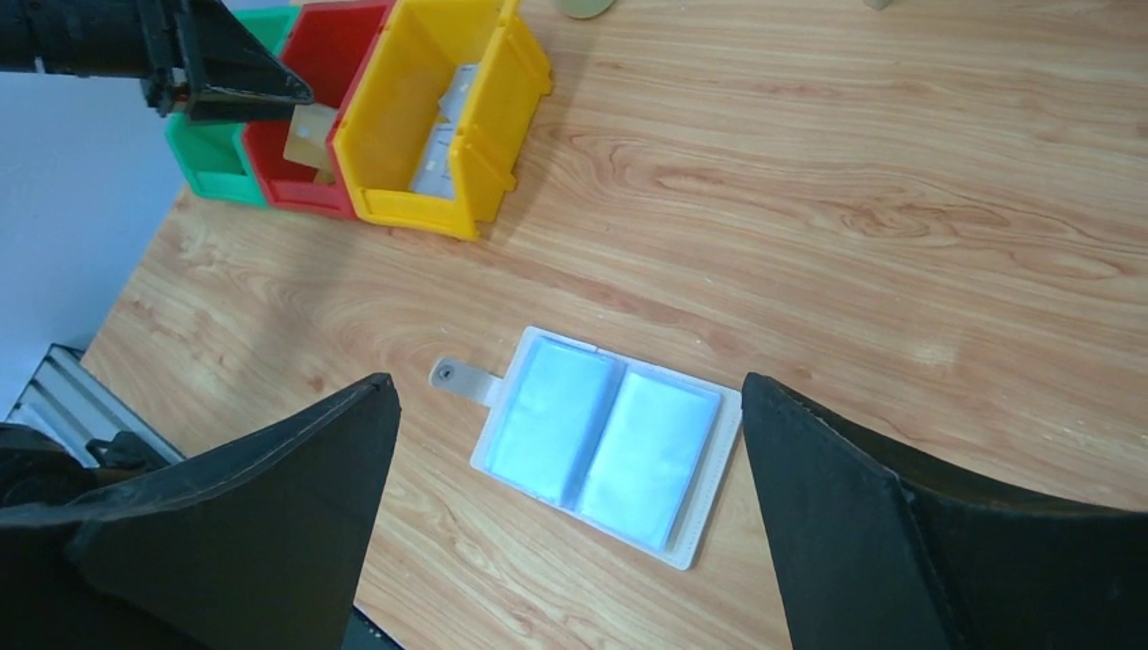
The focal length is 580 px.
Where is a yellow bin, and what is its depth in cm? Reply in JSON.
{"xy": [444, 37], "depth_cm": 48.1}
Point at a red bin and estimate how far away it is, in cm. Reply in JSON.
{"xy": [336, 30], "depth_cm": 52.0}
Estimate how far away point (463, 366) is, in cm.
40.2
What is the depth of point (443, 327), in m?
0.44
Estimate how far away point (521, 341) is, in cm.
40.8
